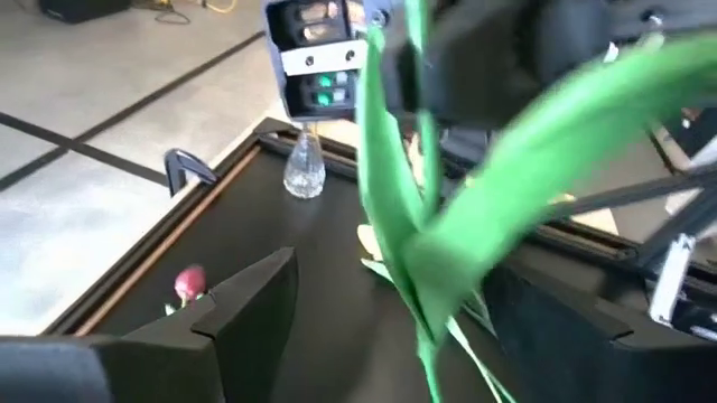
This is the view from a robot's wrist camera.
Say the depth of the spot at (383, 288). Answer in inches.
Somewhere near 20.4in.

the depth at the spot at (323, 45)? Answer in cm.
The depth is 15.8cm.

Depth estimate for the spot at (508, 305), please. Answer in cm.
Around 8.9cm.

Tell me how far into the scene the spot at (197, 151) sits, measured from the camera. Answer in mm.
Depth: 2016mm.

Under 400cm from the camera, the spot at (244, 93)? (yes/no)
yes

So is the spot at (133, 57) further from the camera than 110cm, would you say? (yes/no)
yes

